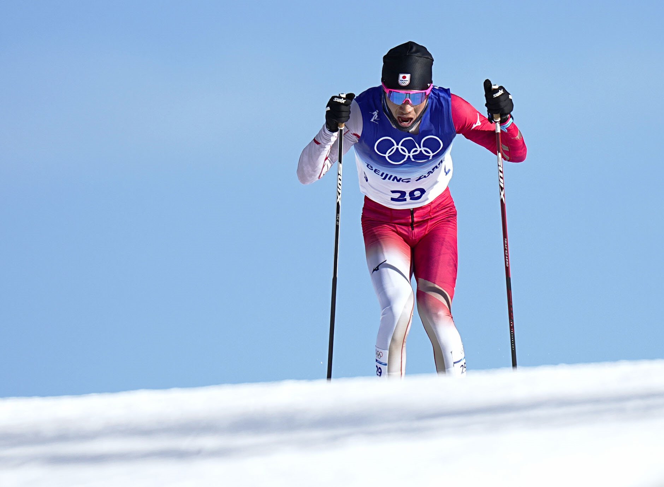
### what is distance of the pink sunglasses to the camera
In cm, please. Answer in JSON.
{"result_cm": 368}

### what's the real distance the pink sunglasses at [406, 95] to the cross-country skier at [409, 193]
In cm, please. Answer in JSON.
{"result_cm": 36}

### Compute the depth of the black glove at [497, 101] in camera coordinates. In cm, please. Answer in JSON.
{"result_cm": 375}

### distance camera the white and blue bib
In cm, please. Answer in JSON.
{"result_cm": 375}

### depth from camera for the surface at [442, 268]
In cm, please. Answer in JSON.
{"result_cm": 371}

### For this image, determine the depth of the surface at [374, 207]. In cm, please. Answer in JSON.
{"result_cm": 392}

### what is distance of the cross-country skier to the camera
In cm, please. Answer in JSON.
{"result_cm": 383}

